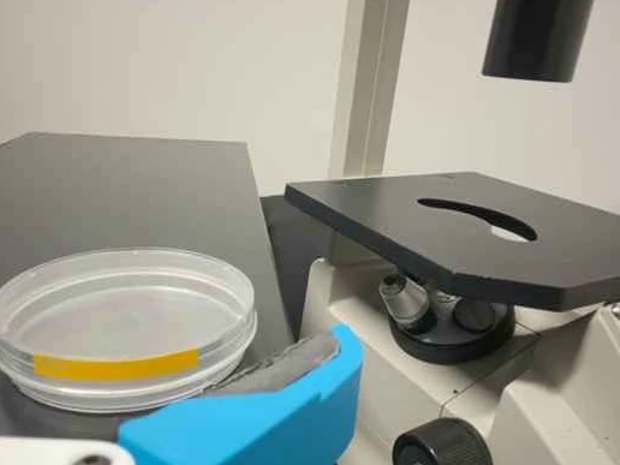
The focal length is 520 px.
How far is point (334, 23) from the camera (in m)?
0.873
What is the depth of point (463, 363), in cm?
29.8
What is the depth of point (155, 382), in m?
0.153
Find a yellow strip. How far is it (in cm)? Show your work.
Pixel: (117, 365)
Endpoints: (34, 368), (197, 363)
Apparent span = √((197 - 34)² + (368 - 363)²) = 163 px
Actual span ≈ 4.6 cm
Distance from the camera = focal length × actual span / apparent span = 520 × 4.6 / 163 = 14.7 cm
